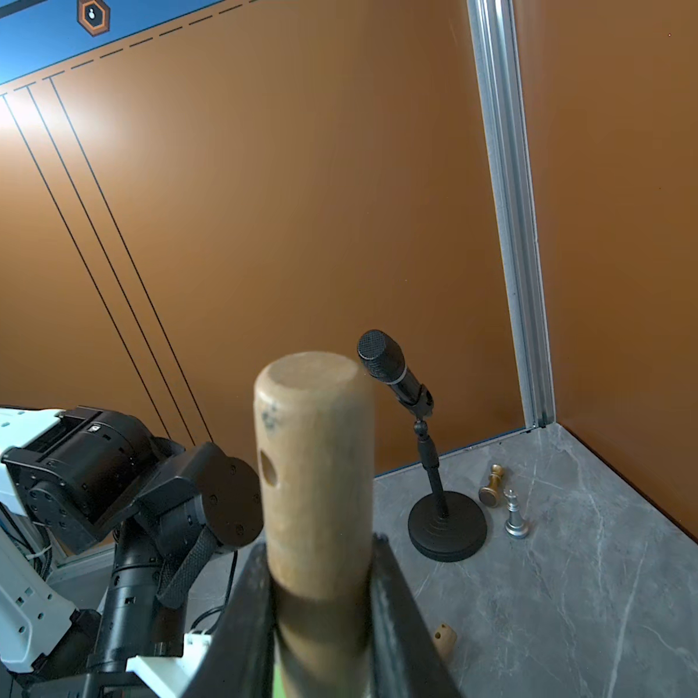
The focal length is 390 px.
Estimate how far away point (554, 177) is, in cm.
55.9
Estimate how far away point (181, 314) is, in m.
0.675
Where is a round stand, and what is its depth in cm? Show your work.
Position in the image: (447, 539)
Edge pixels: (408, 526), (486, 526)
Size in the image = 486 − 408 = 78 px
Physical size ≈ 11.1 cm
Depth = focal length × physical size ÷ size in the image = 390 × 11.1 ÷ 78 = 55.5 cm
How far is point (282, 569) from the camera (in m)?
0.075
